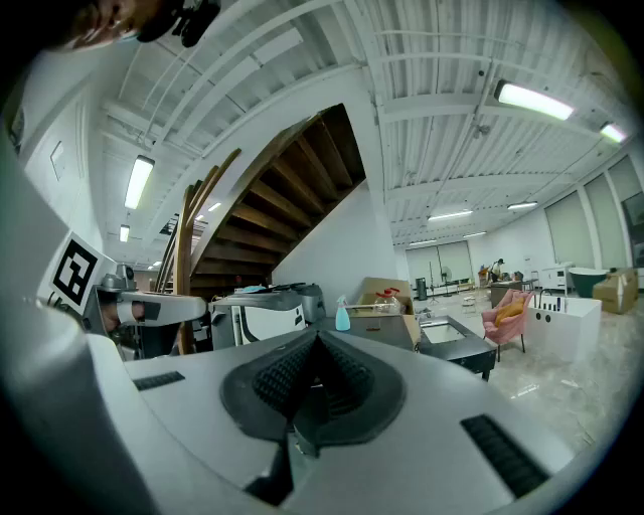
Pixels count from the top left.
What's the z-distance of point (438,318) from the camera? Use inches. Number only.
57.7
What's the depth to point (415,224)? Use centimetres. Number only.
419.0
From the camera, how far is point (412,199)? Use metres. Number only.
3.010
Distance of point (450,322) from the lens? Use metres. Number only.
1.263
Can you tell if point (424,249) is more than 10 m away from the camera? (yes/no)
no
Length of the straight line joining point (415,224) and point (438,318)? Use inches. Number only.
138.5
